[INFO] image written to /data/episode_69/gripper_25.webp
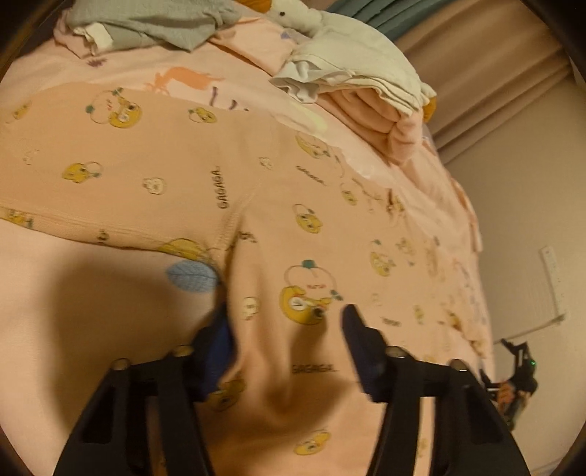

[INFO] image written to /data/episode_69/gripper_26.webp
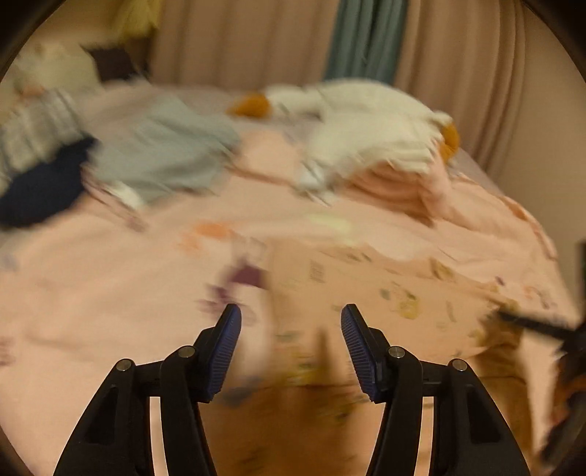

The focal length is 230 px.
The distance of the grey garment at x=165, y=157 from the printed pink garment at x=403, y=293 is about 423 mm.
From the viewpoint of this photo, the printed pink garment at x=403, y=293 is 237 mm away.
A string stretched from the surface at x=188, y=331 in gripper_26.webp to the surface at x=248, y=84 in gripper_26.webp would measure 1217 mm.
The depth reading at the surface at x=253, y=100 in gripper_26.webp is 583 mm.
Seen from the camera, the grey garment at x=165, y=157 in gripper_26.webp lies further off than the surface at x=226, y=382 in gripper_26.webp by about 181 mm.
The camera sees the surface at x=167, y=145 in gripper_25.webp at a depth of 140 mm.
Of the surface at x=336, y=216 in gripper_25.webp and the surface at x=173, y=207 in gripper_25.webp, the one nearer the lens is the surface at x=173, y=207 in gripper_25.webp.
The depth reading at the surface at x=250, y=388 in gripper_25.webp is 87 mm.
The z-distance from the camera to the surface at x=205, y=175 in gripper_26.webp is 352 mm.
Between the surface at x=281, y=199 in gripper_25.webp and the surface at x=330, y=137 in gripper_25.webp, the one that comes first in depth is the surface at x=281, y=199 in gripper_25.webp.
